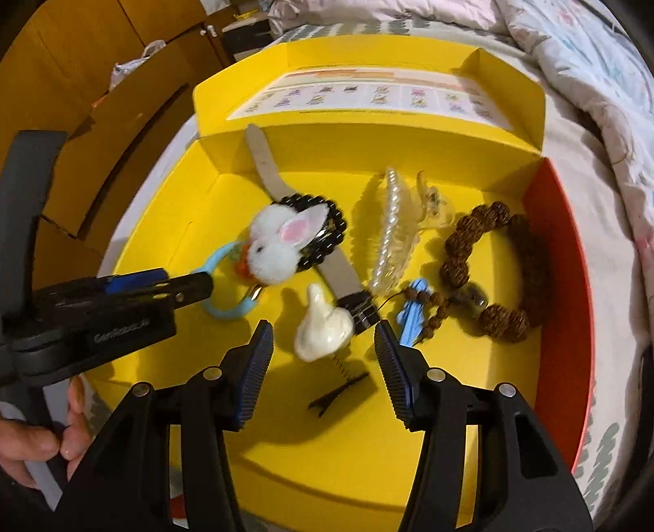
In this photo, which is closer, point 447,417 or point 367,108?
point 447,417

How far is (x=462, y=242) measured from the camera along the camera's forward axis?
0.147 m

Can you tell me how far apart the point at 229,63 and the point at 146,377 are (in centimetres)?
165.2

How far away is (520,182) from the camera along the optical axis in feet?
0.530

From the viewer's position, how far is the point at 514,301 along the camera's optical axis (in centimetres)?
13.8

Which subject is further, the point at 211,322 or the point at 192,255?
the point at 192,255

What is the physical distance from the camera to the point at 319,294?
0.445ft

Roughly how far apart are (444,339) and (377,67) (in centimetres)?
34.7

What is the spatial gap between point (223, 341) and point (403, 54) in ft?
1.431

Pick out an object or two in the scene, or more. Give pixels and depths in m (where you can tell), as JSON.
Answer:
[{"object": "open yellow cardboard box", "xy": [409, 459], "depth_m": 0.110}, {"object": "brown knobbly seed-bead bracelet", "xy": [462, 262]}, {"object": "small black alligator hair clip", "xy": [339, 389], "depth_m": 0.135}, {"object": "white fluffy pom-pom rabbit", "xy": [278, 246], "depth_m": 0.139}, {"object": "glossy cream-white duck-shaped charm", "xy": [323, 328], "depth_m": 0.126}, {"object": "red box wall", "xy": [573, 287]}]

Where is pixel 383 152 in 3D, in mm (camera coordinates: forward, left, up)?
(190, -46, 92)

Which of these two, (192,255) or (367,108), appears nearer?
(367,108)

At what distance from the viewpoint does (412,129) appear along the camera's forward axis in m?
0.163

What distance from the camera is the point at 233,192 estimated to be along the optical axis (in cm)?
23.8

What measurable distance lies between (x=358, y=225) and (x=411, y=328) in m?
0.088

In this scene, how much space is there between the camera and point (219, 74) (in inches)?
8.05

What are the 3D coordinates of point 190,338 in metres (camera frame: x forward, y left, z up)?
(0.172, 0.106, -0.057)

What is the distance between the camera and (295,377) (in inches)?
5.73
